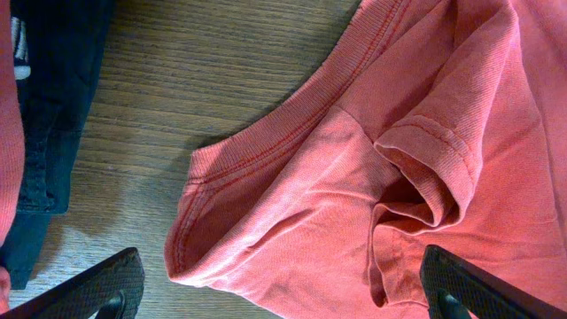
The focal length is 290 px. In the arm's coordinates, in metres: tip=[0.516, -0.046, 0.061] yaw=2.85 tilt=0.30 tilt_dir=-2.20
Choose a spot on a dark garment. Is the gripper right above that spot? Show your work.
Dark garment: at (66, 22)
Spot straight below the gripper: (272, 210)
Gap right in the image ≈ -0.081 m
Gap up in the image ≈ 0.082 m
Image right, in the arm's axes = (cos(yaw), sin(yaw)) = (cos(2.85), sin(2.85)) = (-0.958, 0.287)
Image up, in the arm's axes = (-sin(yaw), cos(yaw)) = (-0.287, -0.958)
Move = gap right × image right + gap up × image up = -0.081 × (-0.958, 0.287) + 0.082 × (-0.287, -0.958) = (0.054, -0.102) m
Goal = tip + move = (0.516, -0.046) + (0.054, -0.102) = (0.570, -0.148) m
Length of the move = √(0.054² + (-0.102)²) = 0.115 m
Lined up (within 0.02 m)? 0.115 ≥ 0.02, so no
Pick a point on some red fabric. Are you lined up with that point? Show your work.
Red fabric: at (402, 159)
Spot straight below the gripper: (272, 210)
Gap right in the image ≈ 0.058 m
Gap up in the image ≈ 0.028 m
Image right, in the arm's axes = (cos(yaw), sin(yaw)) = (cos(2.85), sin(2.85)) = (-0.958, 0.287)
Image up, in the arm's axes = (-sin(yaw), cos(yaw)) = (-0.287, -0.958)
Move = gap right × image right + gap up × image up = 0.058 × (-0.958, 0.287) + 0.028 × (-0.287, -0.958) = (-0.064, -0.010) m
Goal = tip + move = (0.516, -0.046) + (-0.064, -0.010) = (0.452, -0.056) m
Length of the move = √((-0.064)² + (-0.010)²) = 0.065 m
Lined up (within 0.02 m)? 0.065 ≥ 0.02, so no
